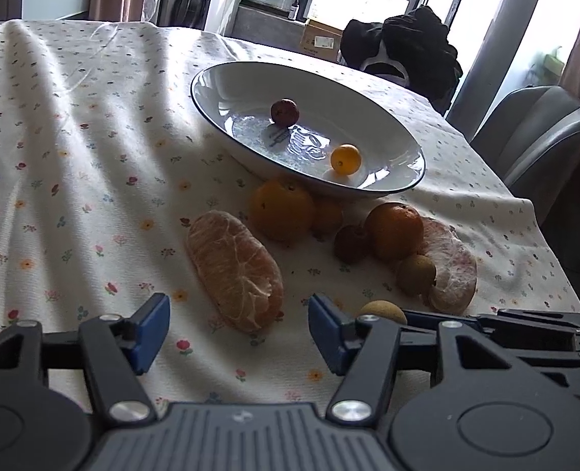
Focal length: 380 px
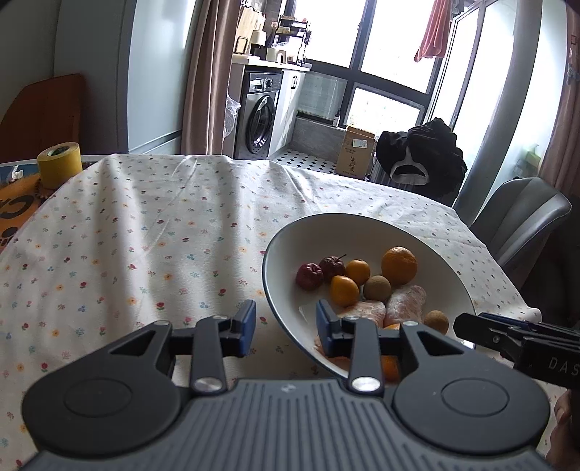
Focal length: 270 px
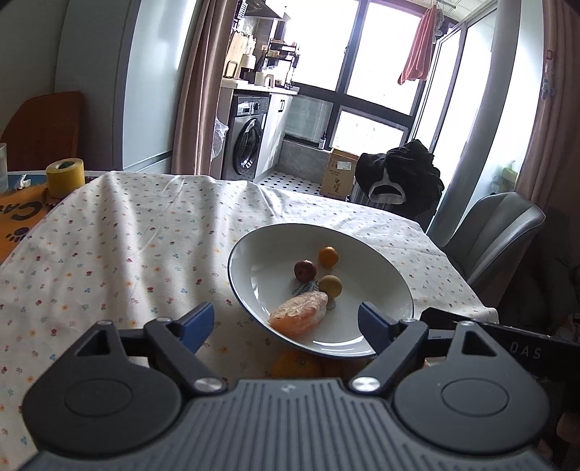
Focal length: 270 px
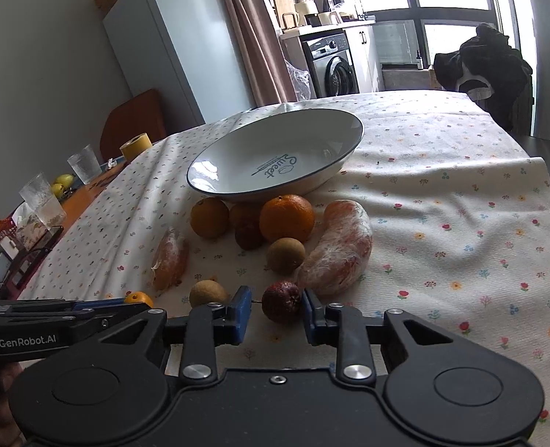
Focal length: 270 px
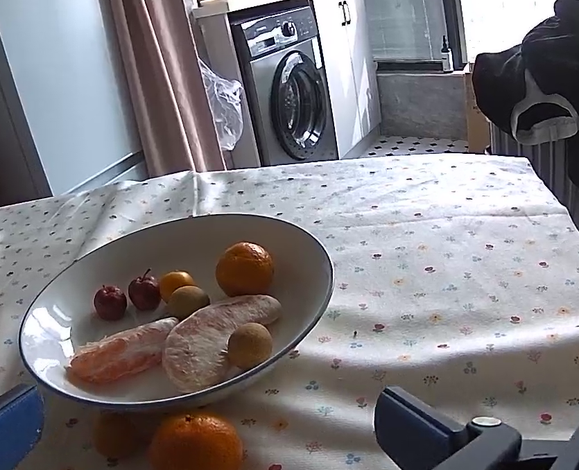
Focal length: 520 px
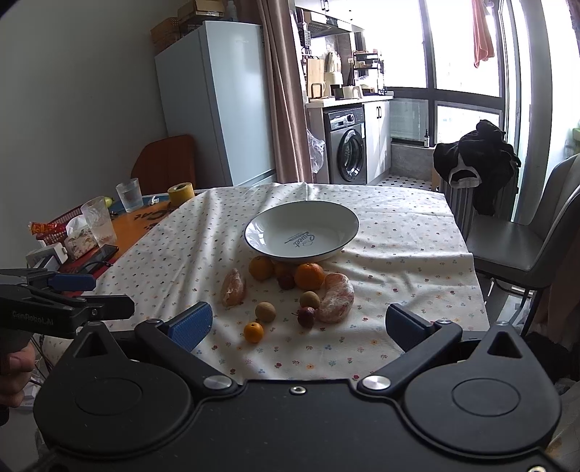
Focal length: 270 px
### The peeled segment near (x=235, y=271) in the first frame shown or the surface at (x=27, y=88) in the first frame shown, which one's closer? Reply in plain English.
The peeled segment near (x=235, y=271) in the first frame shown is the nearer one.

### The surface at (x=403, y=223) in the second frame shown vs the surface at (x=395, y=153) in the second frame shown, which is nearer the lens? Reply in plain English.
the surface at (x=403, y=223) in the second frame shown

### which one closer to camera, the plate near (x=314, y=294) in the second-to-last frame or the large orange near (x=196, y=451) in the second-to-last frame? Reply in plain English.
That would be the large orange.

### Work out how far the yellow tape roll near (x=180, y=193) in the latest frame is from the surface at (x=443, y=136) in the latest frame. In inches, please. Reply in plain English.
Around 107.7 inches, point to point.

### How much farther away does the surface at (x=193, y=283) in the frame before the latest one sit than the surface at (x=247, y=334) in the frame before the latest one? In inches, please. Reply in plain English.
2.8 inches behind.

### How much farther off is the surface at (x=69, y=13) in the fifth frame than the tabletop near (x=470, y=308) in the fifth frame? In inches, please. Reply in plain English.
Just about 29.7 inches.

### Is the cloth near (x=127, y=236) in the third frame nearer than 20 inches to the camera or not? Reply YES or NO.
YES

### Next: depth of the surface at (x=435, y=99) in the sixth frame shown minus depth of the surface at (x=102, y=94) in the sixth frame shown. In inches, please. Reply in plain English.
49.4 inches more distance.

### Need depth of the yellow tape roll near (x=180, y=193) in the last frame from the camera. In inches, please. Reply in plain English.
Maybe 29.3 inches.

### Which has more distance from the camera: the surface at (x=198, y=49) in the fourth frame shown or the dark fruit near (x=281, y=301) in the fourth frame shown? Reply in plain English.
It's the surface at (x=198, y=49) in the fourth frame shown.

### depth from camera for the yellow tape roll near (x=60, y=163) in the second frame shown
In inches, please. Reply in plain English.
I'd estimate 11.1 inches.

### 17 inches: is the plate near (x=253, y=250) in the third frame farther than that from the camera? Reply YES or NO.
NO

